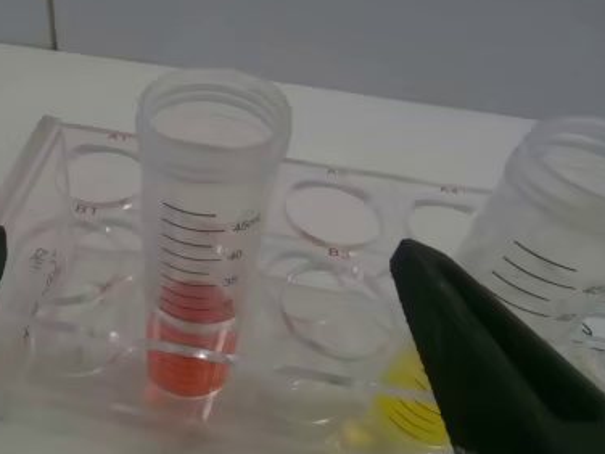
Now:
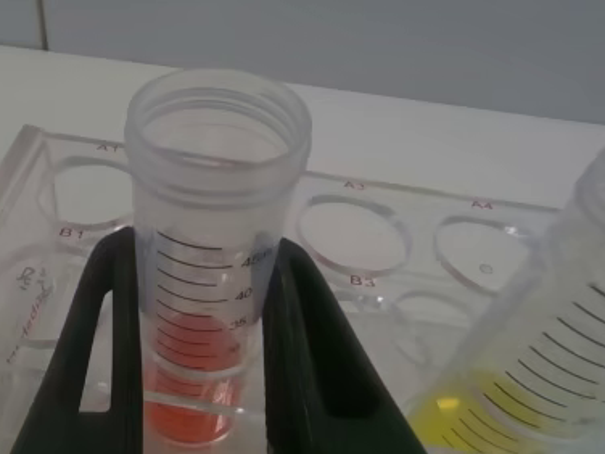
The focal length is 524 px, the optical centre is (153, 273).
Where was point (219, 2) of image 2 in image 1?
[216, 8]
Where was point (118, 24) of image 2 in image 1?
[124, 27]
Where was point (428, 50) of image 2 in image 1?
[404, 53]
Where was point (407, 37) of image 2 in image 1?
[385, 42]
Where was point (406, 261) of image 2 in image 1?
[379, 237]
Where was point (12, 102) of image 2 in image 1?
[27, 95]
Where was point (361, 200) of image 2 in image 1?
[341, 184]
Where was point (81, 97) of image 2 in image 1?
[90, 92]
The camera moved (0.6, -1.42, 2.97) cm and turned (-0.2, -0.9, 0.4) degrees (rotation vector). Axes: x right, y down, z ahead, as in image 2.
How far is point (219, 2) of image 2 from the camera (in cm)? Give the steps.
Same point in image 1: (216, 8)
Lens distortion: small
Corrected for the turn = (216, 8) rotated by (0.2, 0.9, -0.4) degrees = (223, 5)
Disparity in x = 223 - 219 = 4 px, too small to triangulate
Depth ≈ 28.8 cm
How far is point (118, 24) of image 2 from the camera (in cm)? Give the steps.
Same point in image 1: (124, 27)
Lens distortion: small
Corrected for the turn = (124, 27) rotated by (0.2, 0.9, -0.4) degrees = (130, 25)
Disparity in x = 130 - 118 = 12 px
Pixels from centre = 130 - 153 = -23 px
Depth = (focal length × move right - pixels from centre × move ahead) / disparity = (524 × 0.6 - (-23) × 2.97) / 12 = (314.4 - (-68.31)) / 12 = 382.71 / 12 = 31.9 cm
